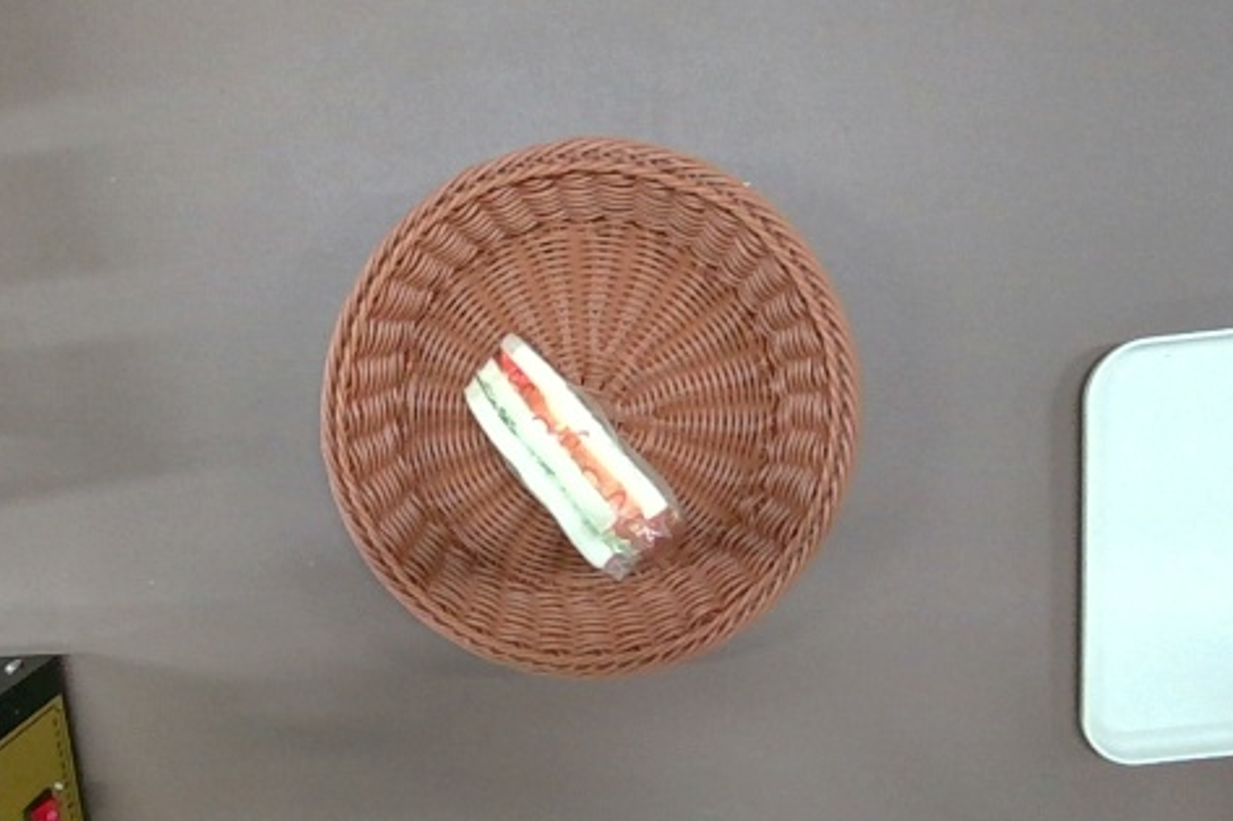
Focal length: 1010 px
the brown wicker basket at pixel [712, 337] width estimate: 11 in.
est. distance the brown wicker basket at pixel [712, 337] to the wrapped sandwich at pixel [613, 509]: 6 in.
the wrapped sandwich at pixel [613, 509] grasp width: 2 in.
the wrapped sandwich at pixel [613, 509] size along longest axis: 5 in.
